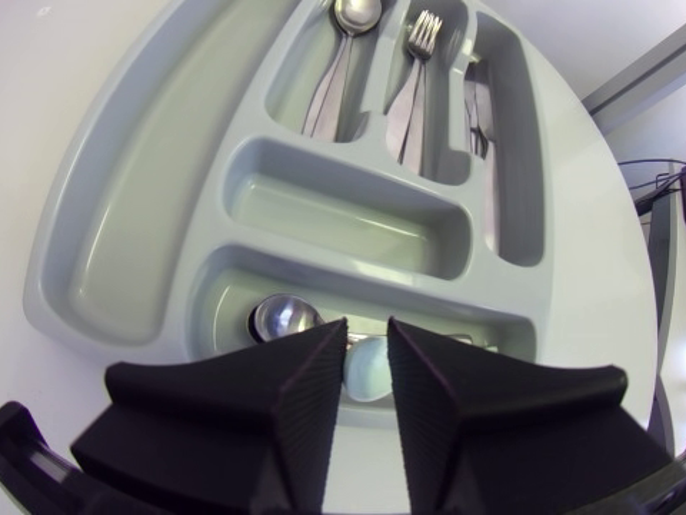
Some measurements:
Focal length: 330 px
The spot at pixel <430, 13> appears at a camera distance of 9.6 in.
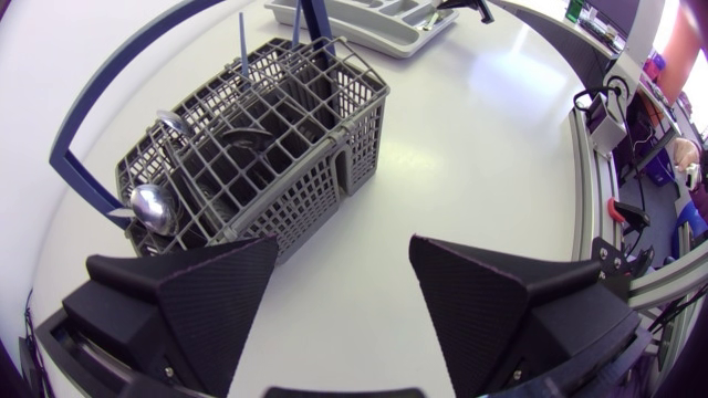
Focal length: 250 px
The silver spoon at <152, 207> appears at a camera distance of 4.5 in.
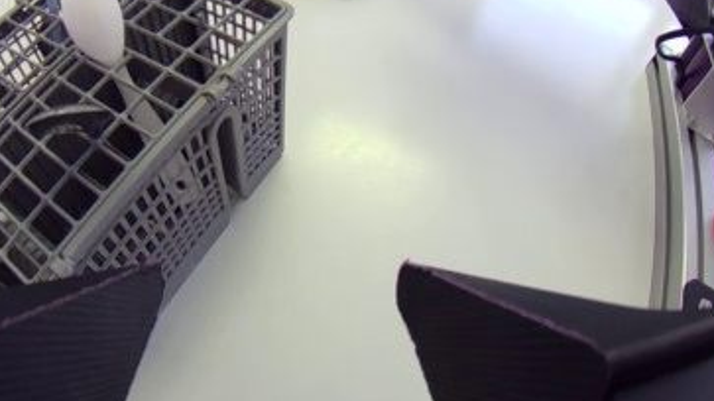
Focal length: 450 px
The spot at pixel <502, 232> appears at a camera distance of 11.5 in.
